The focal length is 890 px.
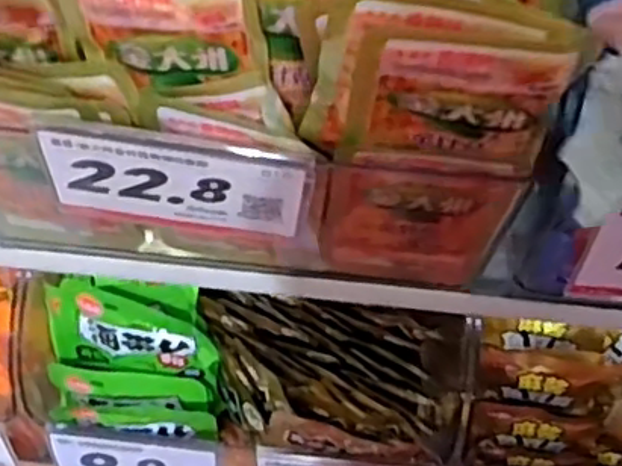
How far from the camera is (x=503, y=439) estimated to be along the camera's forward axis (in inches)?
19.14

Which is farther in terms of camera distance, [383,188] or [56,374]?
[56,374]

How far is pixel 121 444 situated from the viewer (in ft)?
1.632

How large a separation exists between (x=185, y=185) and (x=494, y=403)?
0.232 metres

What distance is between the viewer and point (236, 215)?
13.76 inches

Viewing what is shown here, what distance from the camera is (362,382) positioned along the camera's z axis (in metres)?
0.506

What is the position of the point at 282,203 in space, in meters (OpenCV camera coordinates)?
(-0.011, -0.011, 0.338)

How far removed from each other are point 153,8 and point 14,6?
0.055m

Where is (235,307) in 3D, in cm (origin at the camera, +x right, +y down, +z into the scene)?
(-4.5, 4.4, 51.6)

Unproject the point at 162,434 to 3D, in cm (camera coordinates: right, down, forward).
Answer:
(-8.4, 11.5, 49.5)

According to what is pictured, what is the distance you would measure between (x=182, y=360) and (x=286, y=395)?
62 millimetres

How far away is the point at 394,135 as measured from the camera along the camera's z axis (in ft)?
0.986

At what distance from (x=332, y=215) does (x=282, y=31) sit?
8.1 centimetres

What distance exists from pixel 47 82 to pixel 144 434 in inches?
9.61

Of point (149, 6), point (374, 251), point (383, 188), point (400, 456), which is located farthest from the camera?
point (400, 456)

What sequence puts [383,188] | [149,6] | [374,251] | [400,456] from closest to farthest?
[149,6] < [383,188] < [374,251] < [400,456]

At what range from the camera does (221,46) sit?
300 millimetres

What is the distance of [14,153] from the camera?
33.8cm

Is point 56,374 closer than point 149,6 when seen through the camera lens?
No

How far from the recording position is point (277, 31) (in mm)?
303

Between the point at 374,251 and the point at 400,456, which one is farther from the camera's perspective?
the point at 400,456

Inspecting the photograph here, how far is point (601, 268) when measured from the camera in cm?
34.5

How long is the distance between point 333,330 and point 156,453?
0.124m
